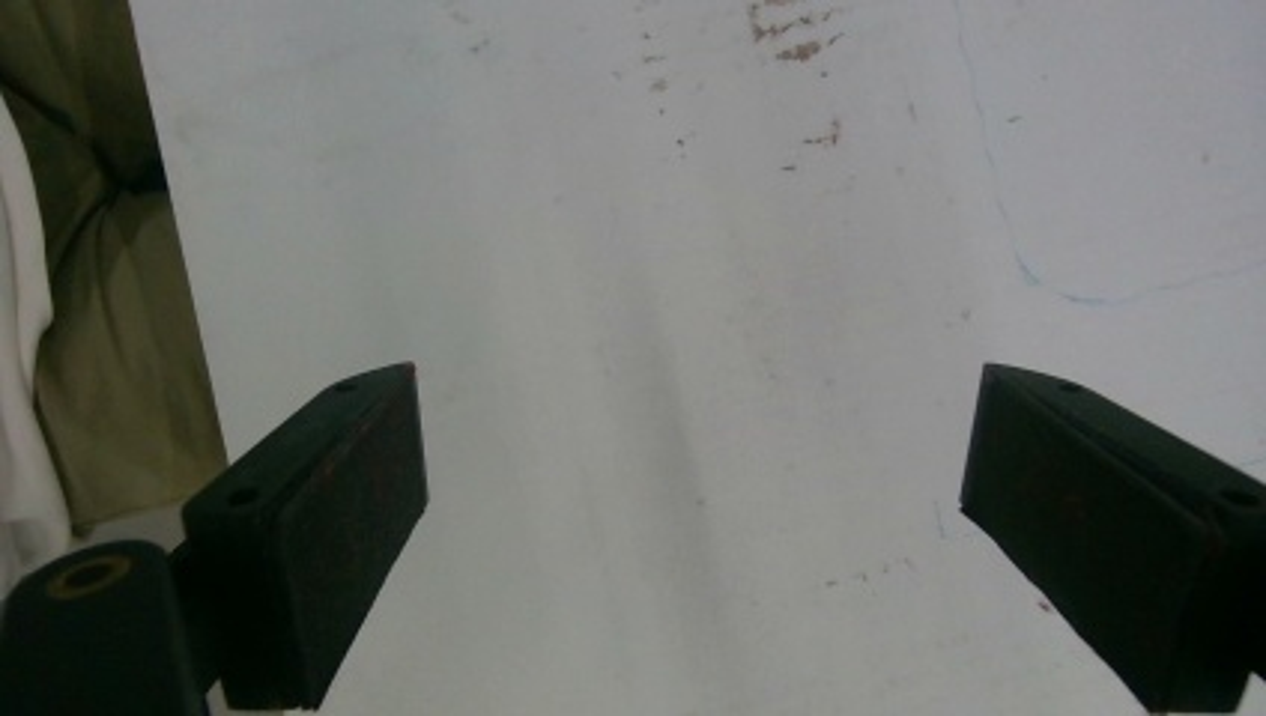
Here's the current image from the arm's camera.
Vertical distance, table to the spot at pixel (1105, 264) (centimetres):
0
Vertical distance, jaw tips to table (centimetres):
13
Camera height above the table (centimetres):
24
